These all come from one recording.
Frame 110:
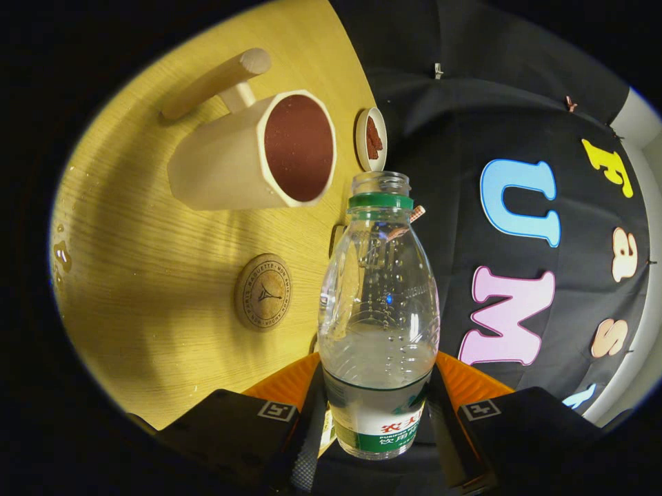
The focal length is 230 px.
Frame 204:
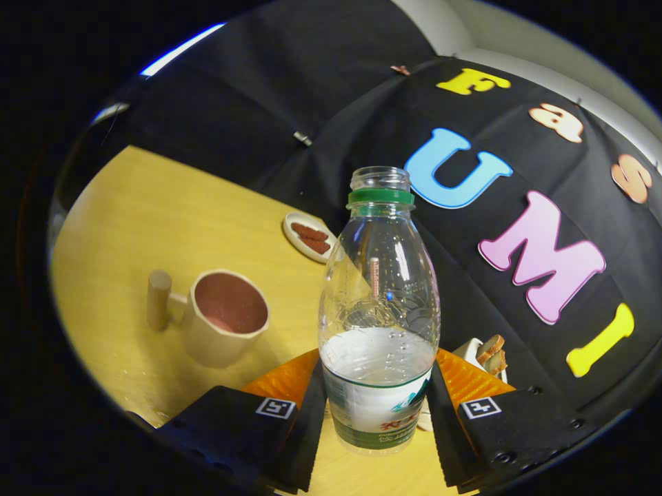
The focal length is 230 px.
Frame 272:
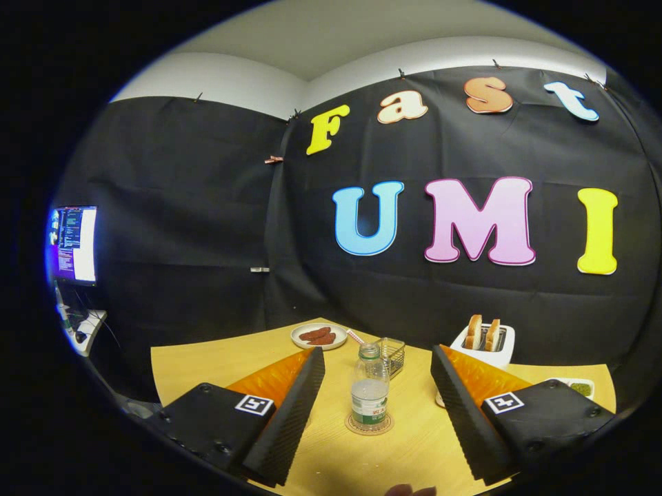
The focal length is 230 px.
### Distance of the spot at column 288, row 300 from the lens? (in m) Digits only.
1.184

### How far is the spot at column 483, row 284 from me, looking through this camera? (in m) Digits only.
0.525

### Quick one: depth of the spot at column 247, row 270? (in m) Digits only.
1.220

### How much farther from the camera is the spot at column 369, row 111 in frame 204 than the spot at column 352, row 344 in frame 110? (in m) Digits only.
0.810

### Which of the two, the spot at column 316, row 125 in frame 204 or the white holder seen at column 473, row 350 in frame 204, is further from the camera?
spot at column 316, row 125 in frame 204

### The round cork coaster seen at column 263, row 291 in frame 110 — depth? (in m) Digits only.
0.247

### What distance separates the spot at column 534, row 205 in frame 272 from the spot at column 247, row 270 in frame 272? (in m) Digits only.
1.334

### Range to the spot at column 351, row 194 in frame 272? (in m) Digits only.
0.911

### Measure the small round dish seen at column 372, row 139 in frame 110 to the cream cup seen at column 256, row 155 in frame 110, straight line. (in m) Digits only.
0.564

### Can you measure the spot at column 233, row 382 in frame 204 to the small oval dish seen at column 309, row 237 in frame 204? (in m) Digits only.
0.528

